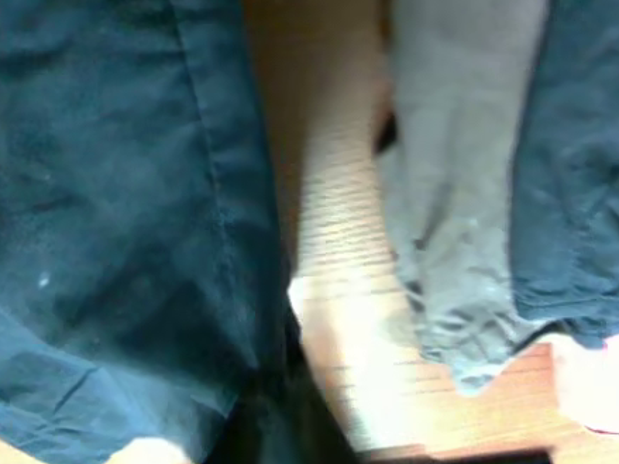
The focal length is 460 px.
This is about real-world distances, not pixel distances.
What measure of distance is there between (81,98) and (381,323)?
206 millimetres

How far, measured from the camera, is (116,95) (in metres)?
0.17

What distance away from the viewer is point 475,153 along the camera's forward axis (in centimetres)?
18.4

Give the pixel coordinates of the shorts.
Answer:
(41,195)

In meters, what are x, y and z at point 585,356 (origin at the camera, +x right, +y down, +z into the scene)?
(0.174, 0.078, 0.299)

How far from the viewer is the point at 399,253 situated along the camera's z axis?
0.24 metres

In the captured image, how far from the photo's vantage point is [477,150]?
0.602ft

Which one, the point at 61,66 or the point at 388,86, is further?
the point at 388,86

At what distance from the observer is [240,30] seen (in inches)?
6.49

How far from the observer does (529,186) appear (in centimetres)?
19.4

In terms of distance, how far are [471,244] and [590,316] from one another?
7.6 cm

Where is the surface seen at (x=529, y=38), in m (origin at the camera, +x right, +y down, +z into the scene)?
(0.073, -0.064, 0.157)

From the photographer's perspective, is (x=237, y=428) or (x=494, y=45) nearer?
(x=237, y=428)

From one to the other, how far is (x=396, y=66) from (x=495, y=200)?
0.07 meters

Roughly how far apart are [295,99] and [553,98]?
0.319 feet

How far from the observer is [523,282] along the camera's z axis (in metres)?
0.22

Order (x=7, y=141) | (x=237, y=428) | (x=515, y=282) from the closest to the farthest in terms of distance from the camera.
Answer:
1. (x=237, y=428)
2. (x=7, y=141)
3. (x=515, y=282)

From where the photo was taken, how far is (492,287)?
9.17 inches
